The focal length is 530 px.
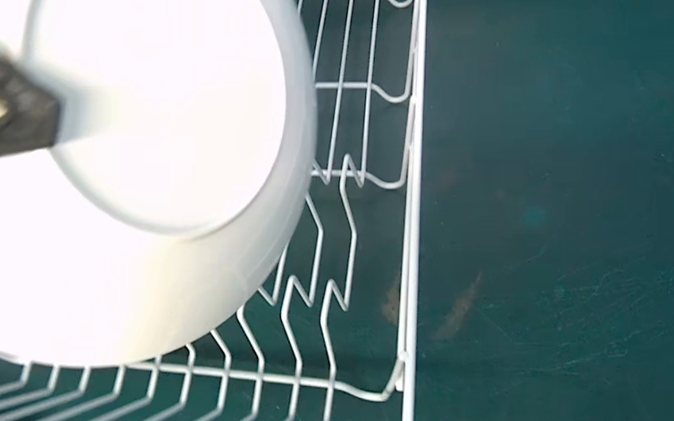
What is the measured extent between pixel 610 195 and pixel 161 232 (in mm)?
329

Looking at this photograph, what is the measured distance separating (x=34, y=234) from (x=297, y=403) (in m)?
0.24

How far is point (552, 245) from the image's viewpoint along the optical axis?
38.1cm

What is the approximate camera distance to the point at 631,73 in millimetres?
429

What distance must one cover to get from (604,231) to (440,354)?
0.14m

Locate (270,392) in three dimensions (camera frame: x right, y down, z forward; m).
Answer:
(-0.045, 0.113, 0.371)

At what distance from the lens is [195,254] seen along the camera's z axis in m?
0.20

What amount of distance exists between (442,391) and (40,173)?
27.7 cm

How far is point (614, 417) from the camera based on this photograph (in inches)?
13.05

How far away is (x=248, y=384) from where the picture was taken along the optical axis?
1.231 feet

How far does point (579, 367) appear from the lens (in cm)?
34.6

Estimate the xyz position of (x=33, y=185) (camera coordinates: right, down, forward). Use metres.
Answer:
(-0.093, -0.008, 0.161)

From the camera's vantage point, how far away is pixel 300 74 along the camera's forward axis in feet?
0.79

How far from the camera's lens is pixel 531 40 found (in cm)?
45.8

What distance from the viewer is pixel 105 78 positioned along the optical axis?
0.573 ft

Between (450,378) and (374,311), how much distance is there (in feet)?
0.21

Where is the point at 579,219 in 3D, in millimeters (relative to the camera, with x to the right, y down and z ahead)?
(173, 4, 386)
